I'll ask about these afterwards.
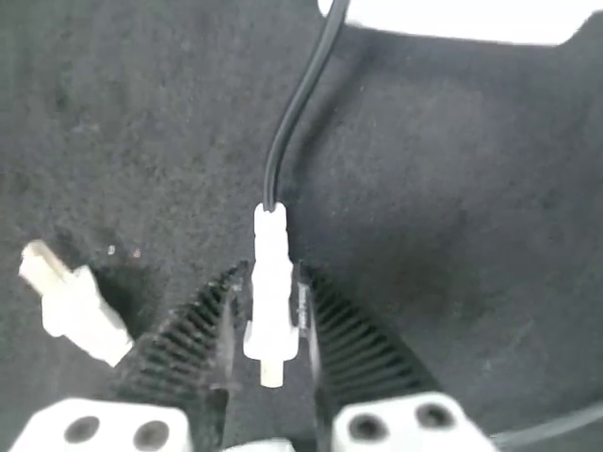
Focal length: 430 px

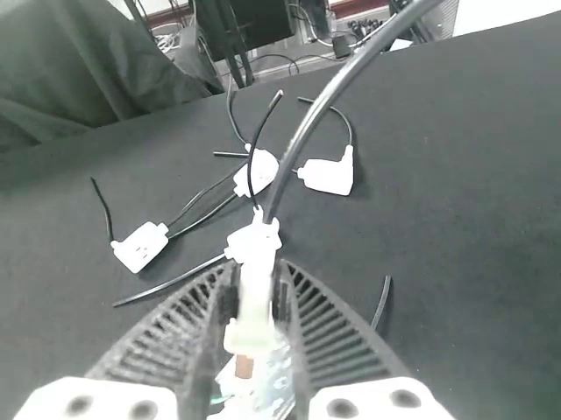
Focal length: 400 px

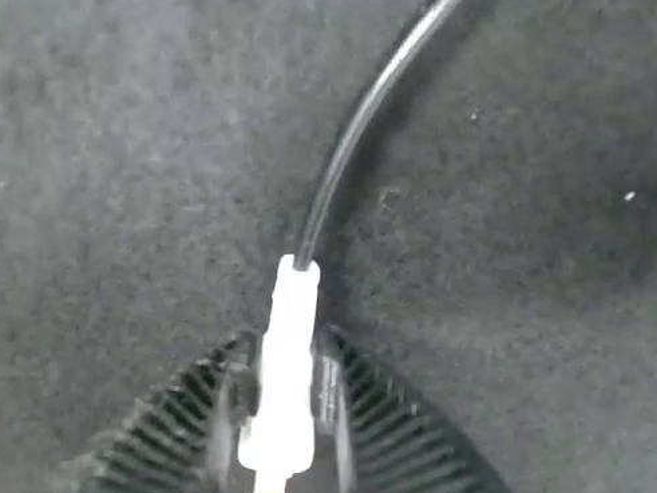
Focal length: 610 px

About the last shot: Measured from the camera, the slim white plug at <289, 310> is 4.6 inches away.
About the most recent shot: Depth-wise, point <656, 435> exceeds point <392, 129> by 1.4 inches.
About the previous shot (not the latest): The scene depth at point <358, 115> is 17.4 inches.
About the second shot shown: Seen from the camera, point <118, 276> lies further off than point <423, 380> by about 4.7 inches.
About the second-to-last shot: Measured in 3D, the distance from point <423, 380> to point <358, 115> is 10.7 inches.
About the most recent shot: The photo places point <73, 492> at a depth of 3.3 inches.
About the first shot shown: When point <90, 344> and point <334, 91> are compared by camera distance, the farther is point <90, 344>.
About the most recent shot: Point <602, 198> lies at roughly 4.6 inches from the camera.
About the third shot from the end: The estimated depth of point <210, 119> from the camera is 4.2 inches.
